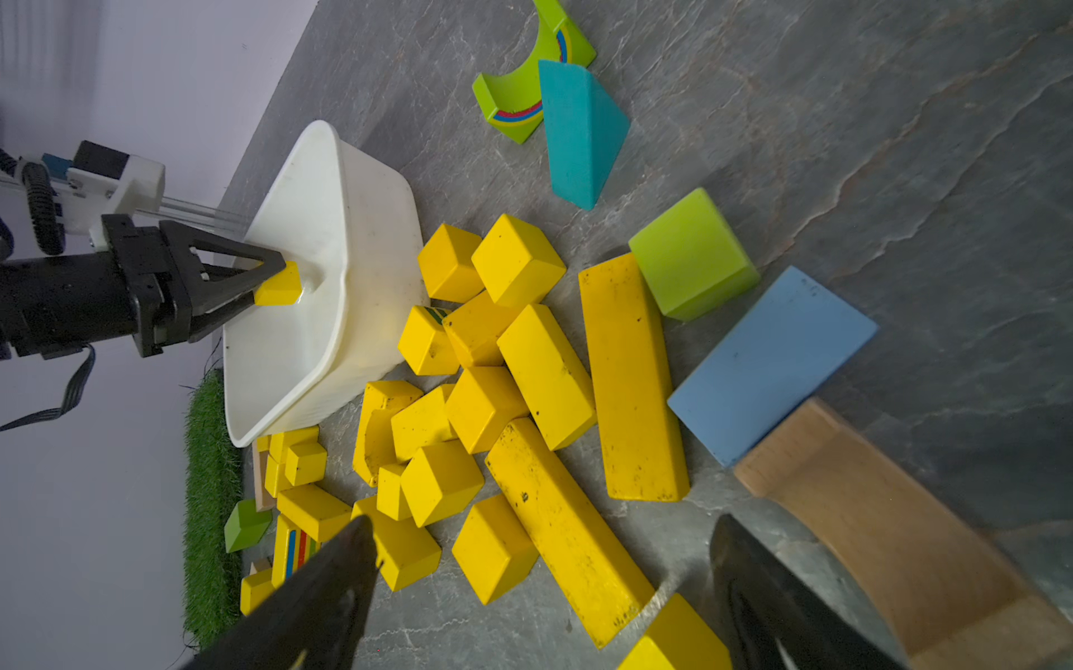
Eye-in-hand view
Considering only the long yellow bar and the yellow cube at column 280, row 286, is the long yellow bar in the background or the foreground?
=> the foreground
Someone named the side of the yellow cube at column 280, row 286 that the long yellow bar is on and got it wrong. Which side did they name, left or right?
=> left
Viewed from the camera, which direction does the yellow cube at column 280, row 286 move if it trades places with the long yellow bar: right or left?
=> right
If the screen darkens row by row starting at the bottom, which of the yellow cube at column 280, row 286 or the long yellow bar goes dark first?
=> the long yellow bar
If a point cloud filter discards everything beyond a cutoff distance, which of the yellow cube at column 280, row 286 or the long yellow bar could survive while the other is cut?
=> the long yellow bar
